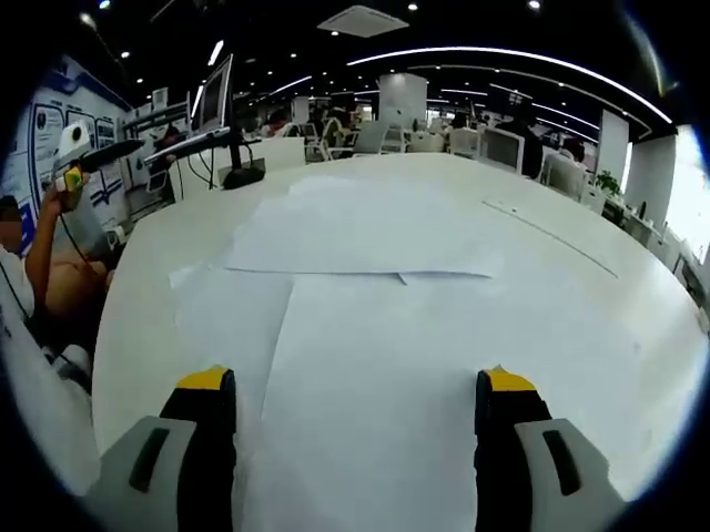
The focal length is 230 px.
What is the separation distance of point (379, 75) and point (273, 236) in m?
6.242

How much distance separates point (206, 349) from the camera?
0.411ft

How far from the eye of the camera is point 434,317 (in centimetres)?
15.0

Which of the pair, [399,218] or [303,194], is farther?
[303,194]

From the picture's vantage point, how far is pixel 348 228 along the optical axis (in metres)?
0.256

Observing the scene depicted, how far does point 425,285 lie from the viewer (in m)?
0.177

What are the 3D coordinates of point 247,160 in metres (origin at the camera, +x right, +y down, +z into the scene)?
(-0.886, -0.898, 1.633)

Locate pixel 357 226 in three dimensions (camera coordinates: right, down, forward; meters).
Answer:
(0.003, -0.047, 0.260)

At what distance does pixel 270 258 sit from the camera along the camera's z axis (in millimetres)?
209

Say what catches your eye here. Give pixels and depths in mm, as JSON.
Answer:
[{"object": "stand", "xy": [243, 176], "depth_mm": 442}, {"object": "large sheet", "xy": [366, 410], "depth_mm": 100}]

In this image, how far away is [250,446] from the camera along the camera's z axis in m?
0.080

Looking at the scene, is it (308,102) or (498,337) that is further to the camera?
(308,102)

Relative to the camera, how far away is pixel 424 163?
633 millimetres

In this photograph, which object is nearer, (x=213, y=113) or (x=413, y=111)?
(x=213, y=113)

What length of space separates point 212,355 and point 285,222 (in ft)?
0.623

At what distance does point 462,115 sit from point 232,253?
394.5 cm

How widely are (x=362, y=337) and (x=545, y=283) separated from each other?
191 millimetres

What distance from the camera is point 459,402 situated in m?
0.099
